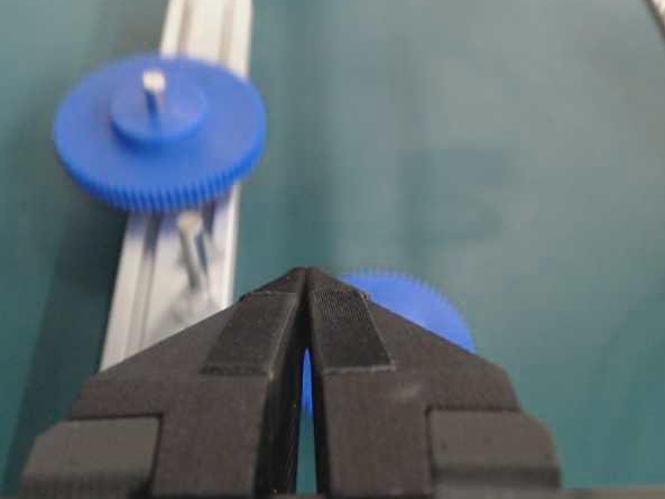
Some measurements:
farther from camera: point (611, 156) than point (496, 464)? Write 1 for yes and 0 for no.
1
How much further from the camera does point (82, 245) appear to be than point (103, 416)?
Taking point (103, 416) as the reference, point (82, 245) is farther away by 0.35 m.
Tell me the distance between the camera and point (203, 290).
The distance between the lens and point (203, 290) is 0.38 m.
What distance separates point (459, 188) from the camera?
The distance from the camera to point (459, 188) comes out to 0.49 m.
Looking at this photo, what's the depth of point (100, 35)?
The camera sees point (100, 35) at a depth of 0.56 m.
